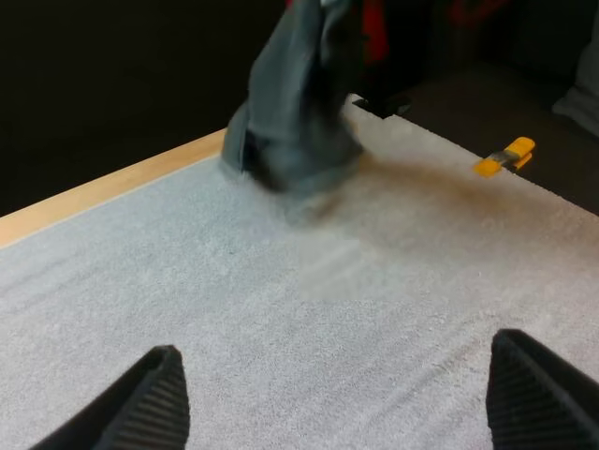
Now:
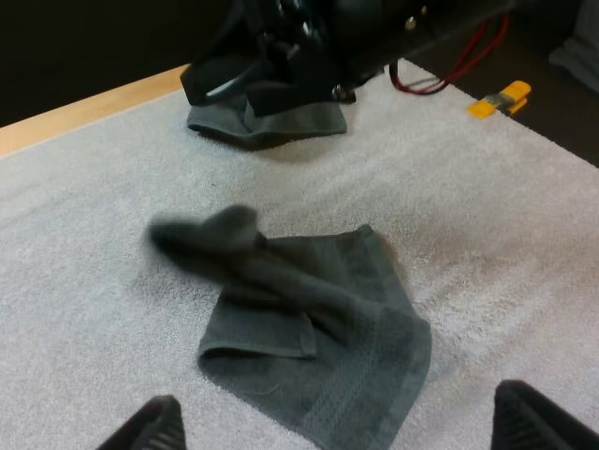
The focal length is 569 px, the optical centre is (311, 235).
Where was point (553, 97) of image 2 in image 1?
[557, 152]
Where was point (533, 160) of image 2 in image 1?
[540, 216]
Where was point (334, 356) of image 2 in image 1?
hidden
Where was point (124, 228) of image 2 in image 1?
[147, 300]
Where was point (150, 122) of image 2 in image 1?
[169, 194]
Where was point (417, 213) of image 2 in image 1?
[430, 273]
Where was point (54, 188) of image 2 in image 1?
[80, 264]
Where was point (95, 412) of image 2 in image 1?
out of view
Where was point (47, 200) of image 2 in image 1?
[73, 275]
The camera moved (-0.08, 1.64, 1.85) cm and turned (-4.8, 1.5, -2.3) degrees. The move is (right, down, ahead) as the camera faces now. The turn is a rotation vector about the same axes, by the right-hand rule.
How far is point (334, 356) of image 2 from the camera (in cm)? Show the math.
In image 1: hidden, so can't triangulate
Depth by eye ≈ 45.7 cm
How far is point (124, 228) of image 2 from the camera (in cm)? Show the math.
In image 1: (147, 300)
Lens distortion: small
Without the rotation = (147, 300) rotated by (4.8, -1.5, 2.3) degrees = (130, 245)
Shift in y = 245 − 228 = 17 px
Pixels from centre = 245 − 235 = 10 px
Depth = (focal length × move down − pixels from centre × move ahead) ÷ shift = (569 × 1.64 − 10 × 1.85) ÷ 17 = (933.16 − 18.5) ÷ 17 = 914.66 ÷ 17 = 53.8 cm
